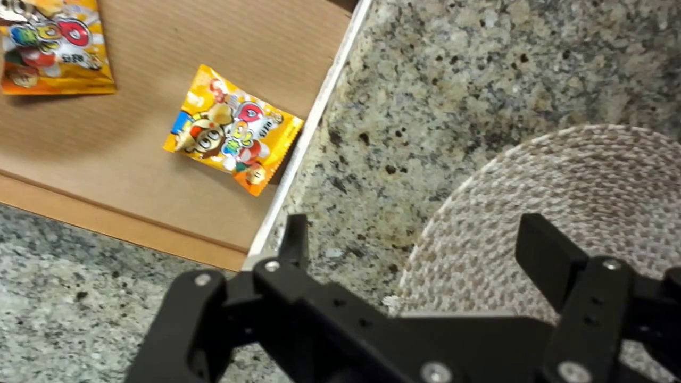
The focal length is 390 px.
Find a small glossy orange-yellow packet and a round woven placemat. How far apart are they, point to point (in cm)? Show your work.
Small glossy orange-yellow packet: at (232, 132), depth ~ 38.9 cm
Round woven placemat: at (592, 176), depth ~ 35.7 cm
Offset across the image ~ 34.1 cm
Depth offset = 38.9 - 35.7 = 3.2 cm
Straight-line distance = sqrt(offset across the image**2 + depth offset**2) = sqrt(34.1**2 + 3.2**2) = 34.2 cm
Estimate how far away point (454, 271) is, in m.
0.356
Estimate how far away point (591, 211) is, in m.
0.367
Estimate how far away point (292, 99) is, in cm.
40.6
